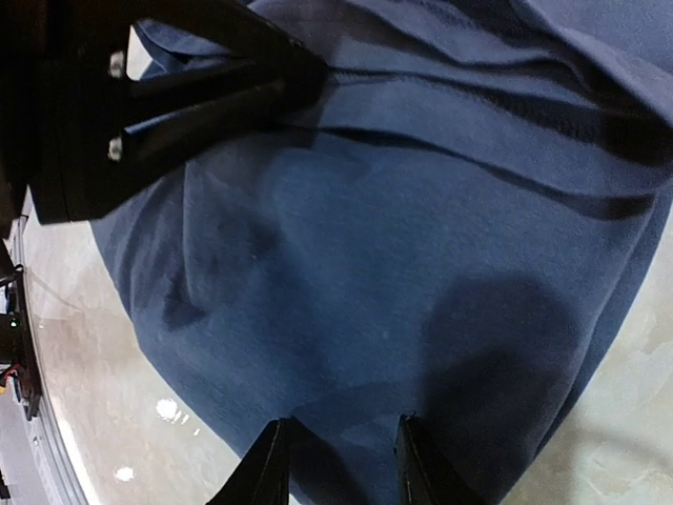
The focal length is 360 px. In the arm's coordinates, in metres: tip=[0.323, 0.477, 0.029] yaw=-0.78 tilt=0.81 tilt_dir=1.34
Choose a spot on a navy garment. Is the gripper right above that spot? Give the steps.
Navy garment: at (431, 246)
Where the gripper would land: (350, 432)
Offset right in the image ≈ 0.028 m
Offset up in the image ≈ 0.051 m
Image right, in the arm's axes = (cos(yaw), sin(yaw)) = (cos(-0.78), sin(-0.78)) = (0.711, -0.703)
Image up, in the arm's axes = (-sin(yaw), cos(yaw)) = (0.703, 0.711)
Move = offset right × image right + offset up × image up = 0.028 × (0.711, -0.703) + 0.051 × (0.703, 0.711) = (0.056, 0.017) m
New position = tip + move = (0.323, 0.477) + (0.056, 0.017) = (0.379, 0.494) m
Distance to move = √(0.056² + 0.017²) = 0.059 m
Lined up (within 0.02 m)? 0.059 ≥ 0.02, so no
